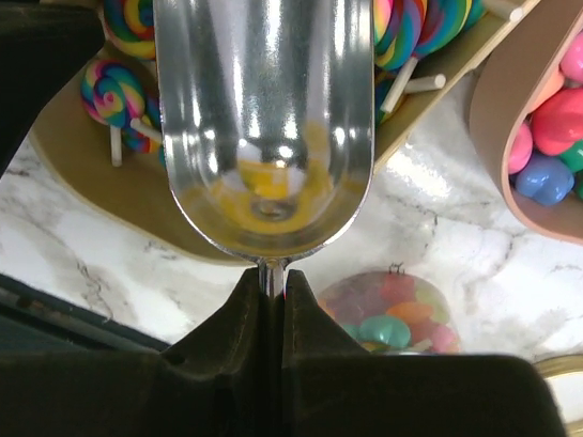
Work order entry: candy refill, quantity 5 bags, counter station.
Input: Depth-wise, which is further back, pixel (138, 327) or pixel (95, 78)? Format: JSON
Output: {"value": "pixel (138, 327)"}
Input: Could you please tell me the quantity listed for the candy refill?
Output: The quantity listed is 5 bags.
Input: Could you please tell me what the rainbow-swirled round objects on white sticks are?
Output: They look like lollipops.
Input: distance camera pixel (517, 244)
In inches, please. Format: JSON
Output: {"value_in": 7.9}
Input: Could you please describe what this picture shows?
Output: A metal scoop is held by a dark gripper above a white marbled surface with containers of colorful candy-like items, including swirled lollipops.
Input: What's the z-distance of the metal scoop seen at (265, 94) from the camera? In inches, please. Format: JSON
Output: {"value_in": 4.4}
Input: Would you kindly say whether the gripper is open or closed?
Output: Closed on a handle.
